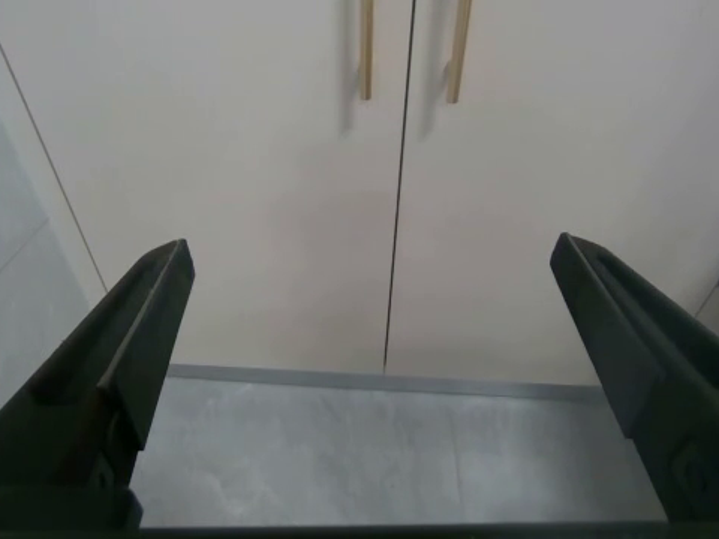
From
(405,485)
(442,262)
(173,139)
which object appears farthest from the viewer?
(405,485)

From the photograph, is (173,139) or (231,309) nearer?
(173,139)

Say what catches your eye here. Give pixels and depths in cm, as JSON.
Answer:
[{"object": "closed cabinet doors", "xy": [235, 195], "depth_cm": 53.5}]

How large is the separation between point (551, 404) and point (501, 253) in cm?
37.6

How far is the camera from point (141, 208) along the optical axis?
55.2 cm

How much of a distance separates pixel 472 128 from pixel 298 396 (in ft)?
1.772

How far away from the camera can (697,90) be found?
0.439m

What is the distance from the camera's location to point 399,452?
0.755 meters

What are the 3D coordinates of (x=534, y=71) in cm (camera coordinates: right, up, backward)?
(15.4, 17.6, -43.6)

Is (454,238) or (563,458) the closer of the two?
(454,238)

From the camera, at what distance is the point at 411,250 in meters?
0.575

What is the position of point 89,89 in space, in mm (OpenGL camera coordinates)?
(-267, 178, -461)

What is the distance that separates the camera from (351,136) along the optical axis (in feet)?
1.592

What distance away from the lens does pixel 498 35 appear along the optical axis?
1.370 feet

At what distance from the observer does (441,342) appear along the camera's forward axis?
0.679 meters

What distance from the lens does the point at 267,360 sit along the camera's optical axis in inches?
28.34

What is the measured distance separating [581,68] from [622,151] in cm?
10.0

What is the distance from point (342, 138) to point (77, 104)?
27.0 centimetres
